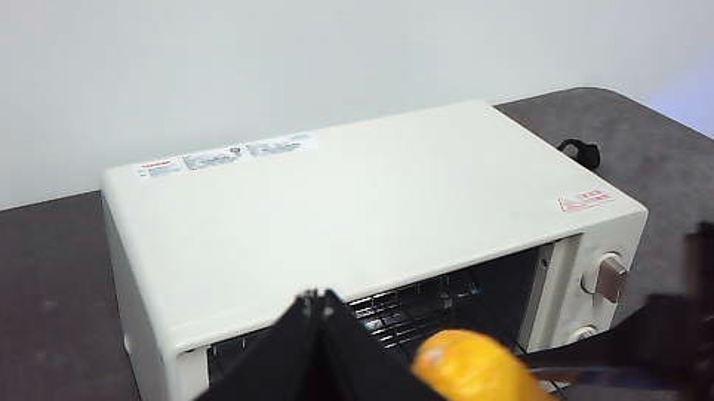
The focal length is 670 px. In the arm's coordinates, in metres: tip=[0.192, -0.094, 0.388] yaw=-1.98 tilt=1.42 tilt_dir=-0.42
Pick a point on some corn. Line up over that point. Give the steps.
Corn: pixel (492, 383)
Going straight down, the gripper lands: below the picture
Error right in the picture ~ 0.073 m
Error up in the picture ~ 0.101 m
Picture right, in the arm's axes = (cos(yaw), sin(yaw)) = (cos(-1.98), sin(-1.98)) = (-0.398, -0.917)
Picture up, in the arm's axes = (-sin(yaw), cos(yaw)) = (0.917, -0.398)
Move = error right * picture right + error up * picture up = 0.073 * (-0.398, -0.917) + 0.101 * (0.917, -0.398) = (0.064, -0.107) m
Goal = tip + move = (0.192, -0.094) + (0.064, -0.107) = (0.256, -0.201) m
Distance to move = sqrt(0.064**2 + (-0.107)**2) = 0.125 m
Lined up before moving (within 0.02 m)? 0.125 >= 0.02, so no
